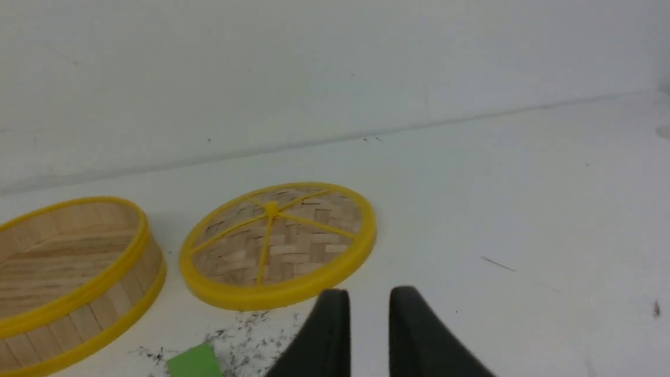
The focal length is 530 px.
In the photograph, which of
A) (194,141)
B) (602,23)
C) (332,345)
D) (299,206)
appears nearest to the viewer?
(332,345)

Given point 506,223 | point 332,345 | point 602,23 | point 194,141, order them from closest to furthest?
point 332,345 → point 506,223 → point 602,23 → point 194,141

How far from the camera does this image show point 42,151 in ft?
2.81

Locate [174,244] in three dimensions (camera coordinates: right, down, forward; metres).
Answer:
(-0.196, 0.069, 0.656)

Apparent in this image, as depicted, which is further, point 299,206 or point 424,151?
point 424,151

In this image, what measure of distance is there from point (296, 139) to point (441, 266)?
39.4 cm

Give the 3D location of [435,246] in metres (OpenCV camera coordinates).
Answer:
(0.105, 0.061, 0.555)

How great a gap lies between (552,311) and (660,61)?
0.54 m

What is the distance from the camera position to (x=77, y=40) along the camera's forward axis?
0.77m

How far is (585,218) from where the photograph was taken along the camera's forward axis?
54.9 centimetres

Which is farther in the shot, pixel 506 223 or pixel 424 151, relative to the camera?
pixel 424 151

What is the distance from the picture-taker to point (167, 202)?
2.510 feet

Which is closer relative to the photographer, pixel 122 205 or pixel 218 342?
pixel 218 342

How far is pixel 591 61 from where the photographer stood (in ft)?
2.56

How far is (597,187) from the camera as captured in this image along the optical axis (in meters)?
0.60

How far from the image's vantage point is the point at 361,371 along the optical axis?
0.43 metres

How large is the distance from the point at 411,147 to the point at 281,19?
260 millimetres

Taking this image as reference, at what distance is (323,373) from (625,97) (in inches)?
33.44

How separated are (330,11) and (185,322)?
464 millimetres

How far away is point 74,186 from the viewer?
87.5cm

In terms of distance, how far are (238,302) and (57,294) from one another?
0.20 m

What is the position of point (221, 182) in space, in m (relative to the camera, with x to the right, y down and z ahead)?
(-0.167, -0.009, 0.788)

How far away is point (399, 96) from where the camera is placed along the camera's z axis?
0.81 metres
